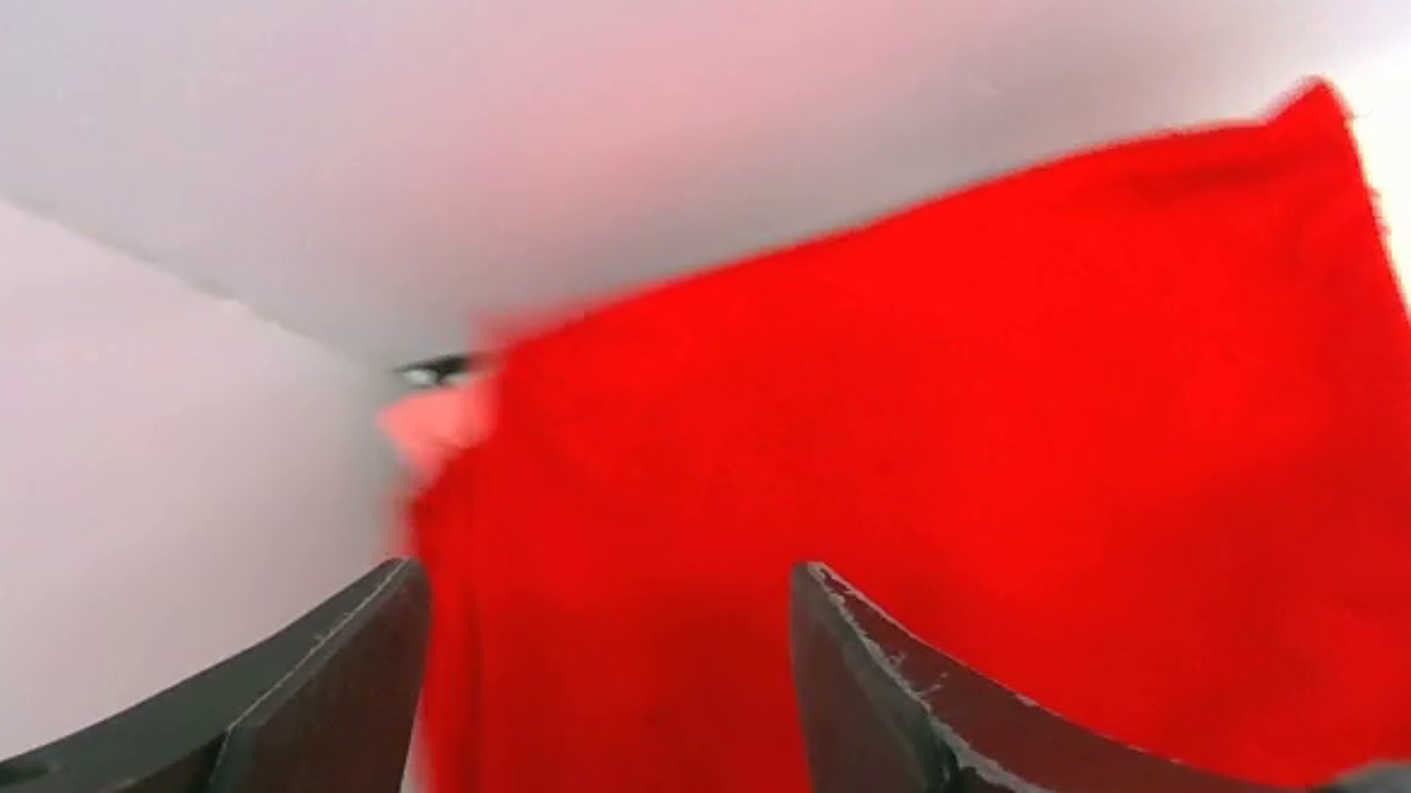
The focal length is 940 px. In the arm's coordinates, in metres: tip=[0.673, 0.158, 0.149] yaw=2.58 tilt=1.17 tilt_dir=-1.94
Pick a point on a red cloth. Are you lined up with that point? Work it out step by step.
Red cloth: at (1082, 407)
Going straight down, the gripper lands at: (785, 626)
Offset right in the image ≈ 0.075 m
Offset up in the image ≈ 0.050 m
Image right, in the arm's axes = (cos(yaw), sin(yaw)) = (cos(2.58), sin(2.58)) = (-0.846, 0.533)
Image up, in the arm's axes = (-sin(yaw), cos(yaw)) = (-0.533, -0.846)
Move = offset right * image right + offset up * image up = 0.075 * (-0.846, 0.533) + 0.050 * (-0.533, -0.846) = (-0.090, -0.002) m
Target = tip + move = (0.673, 0.158) + (-0.090, -0.002) = (0.583, 0.156) m
Distance to move = sqrt((-0.090)^2 + (-0.002)^2) = 0.090 m
Lined up (within 0.02 m)? 0.090 >= 0.02, so no
